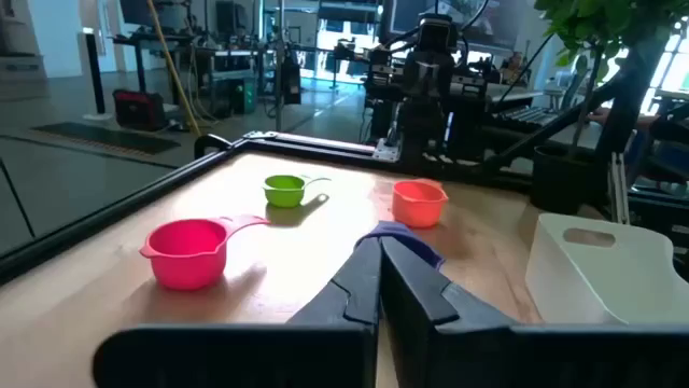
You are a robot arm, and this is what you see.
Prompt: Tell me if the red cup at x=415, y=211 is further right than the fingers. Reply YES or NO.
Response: YES

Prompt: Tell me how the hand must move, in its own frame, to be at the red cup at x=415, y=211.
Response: right: 8.9 cm; down: 14.3 cm; forward: 38.9 cm

